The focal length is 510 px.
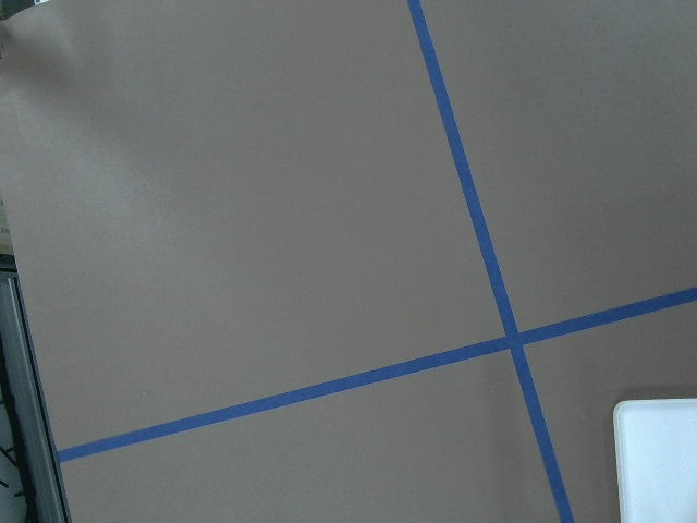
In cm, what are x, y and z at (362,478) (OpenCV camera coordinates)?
(1.0, 17.2, 40.6)

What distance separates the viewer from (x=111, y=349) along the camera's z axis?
17.19 inches

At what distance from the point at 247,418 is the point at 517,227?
0.270 meters

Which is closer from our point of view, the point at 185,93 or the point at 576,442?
the point at 576,442

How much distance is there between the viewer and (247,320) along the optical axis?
0.425m

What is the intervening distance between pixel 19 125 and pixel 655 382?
58.2 centimetres

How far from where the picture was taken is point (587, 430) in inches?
15.31

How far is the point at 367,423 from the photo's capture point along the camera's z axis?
40.8cm

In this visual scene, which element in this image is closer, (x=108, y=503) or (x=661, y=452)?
(x=661, y=452)

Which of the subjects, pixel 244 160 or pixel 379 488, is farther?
pixel 244 160

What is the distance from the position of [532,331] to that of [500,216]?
9.5cm

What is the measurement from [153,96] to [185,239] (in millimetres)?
132

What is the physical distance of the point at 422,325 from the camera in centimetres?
40.8

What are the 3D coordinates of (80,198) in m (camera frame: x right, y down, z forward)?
(-0.239, -0.058, 0.449)

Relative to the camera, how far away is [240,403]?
421 mm

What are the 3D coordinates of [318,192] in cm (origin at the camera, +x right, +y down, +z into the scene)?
(-2.6, -6.1, 42.5)

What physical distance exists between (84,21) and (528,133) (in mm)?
407

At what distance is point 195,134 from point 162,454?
275 mm

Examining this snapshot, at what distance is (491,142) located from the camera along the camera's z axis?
1.351 feet

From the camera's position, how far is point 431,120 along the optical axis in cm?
41.8

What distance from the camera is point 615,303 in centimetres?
39.3
